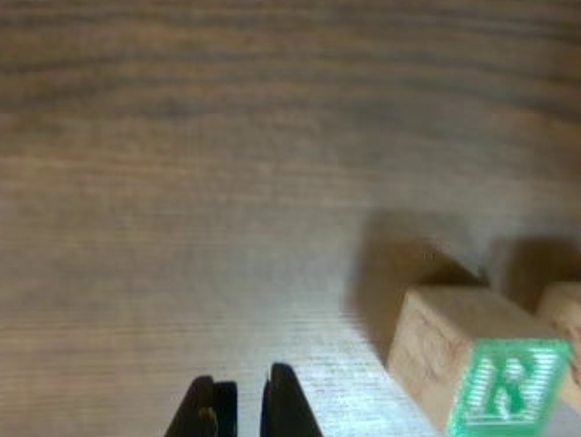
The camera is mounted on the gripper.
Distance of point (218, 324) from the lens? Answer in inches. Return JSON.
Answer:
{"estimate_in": 6.1}
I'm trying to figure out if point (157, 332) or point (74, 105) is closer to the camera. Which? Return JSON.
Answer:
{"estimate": "point (74, 105)"}
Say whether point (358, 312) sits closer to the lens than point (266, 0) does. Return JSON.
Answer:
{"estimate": false}
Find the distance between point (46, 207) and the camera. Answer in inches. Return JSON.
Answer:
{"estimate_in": 5.0}
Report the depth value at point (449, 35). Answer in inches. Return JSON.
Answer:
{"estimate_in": 5.8}
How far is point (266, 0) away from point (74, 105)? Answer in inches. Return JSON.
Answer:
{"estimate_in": 2.0}
